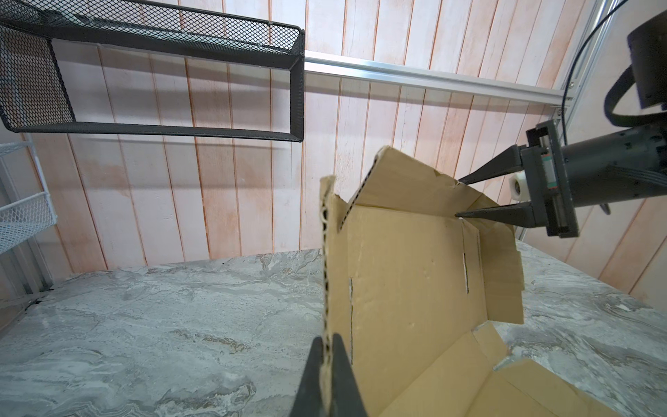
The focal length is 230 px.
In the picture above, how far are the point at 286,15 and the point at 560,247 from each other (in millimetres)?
883

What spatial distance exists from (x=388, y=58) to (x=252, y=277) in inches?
20.07

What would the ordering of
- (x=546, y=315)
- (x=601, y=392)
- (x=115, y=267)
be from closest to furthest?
1. (x=601, y=392)
2. (x=546, y=315)
3. (x=115, y=267)

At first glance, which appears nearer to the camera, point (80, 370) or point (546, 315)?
point (80, 370)

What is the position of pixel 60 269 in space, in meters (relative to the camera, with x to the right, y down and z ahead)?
(-0.506, 0.097, 0.444)

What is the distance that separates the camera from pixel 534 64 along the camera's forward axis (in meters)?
0.597

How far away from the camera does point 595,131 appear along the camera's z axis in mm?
595

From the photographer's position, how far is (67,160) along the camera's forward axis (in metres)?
0.395

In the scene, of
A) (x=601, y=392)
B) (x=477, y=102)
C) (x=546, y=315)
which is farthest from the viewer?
(x=477, y=102)

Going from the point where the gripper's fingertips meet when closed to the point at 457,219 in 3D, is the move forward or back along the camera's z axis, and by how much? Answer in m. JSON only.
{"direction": "forward", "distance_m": 0.194}

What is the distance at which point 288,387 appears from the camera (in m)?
0.287

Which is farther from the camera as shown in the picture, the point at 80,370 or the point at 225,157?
the point at 225,157

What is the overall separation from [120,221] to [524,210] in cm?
62.8

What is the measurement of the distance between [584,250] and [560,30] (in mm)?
530

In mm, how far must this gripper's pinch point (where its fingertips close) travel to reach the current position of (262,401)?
245

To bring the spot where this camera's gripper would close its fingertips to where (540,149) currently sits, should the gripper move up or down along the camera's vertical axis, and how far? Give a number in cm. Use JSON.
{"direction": "up", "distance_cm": 10.8}

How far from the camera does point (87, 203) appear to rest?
0.422 meters

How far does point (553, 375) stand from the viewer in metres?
0.303

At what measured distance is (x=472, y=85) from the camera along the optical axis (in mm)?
521

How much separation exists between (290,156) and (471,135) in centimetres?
48.3

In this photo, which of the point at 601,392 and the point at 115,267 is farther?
the point at 115,267

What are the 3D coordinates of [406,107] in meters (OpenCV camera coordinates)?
(0.185, -0.232, 0.542)

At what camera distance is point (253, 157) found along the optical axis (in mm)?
482

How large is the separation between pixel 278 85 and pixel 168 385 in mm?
469

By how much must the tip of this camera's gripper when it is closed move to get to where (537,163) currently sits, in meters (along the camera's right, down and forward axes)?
(0.198, -0.096, 0.124)

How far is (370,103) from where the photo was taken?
51.6cm

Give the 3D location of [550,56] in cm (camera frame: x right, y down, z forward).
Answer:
(57.4, -38.2, 60.0)
